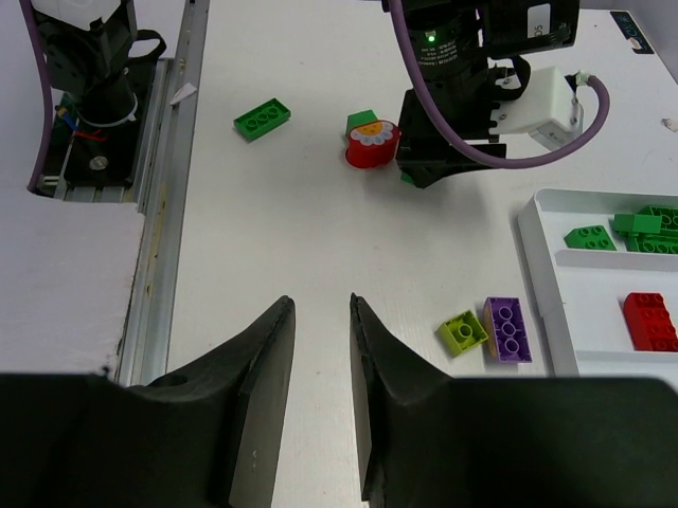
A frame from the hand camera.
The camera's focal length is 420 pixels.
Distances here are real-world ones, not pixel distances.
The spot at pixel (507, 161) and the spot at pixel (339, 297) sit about 197 mm from each other.
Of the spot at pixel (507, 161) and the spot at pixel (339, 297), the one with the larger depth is the spot at pixel (339, 297).
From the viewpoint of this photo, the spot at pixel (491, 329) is 391 mm away.
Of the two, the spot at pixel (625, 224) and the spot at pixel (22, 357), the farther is the spot at pixel (625, 224).
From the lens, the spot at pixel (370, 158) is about 478 mm away.
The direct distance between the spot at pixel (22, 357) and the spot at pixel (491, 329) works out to 420 mm.
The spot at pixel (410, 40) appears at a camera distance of 310 mm.
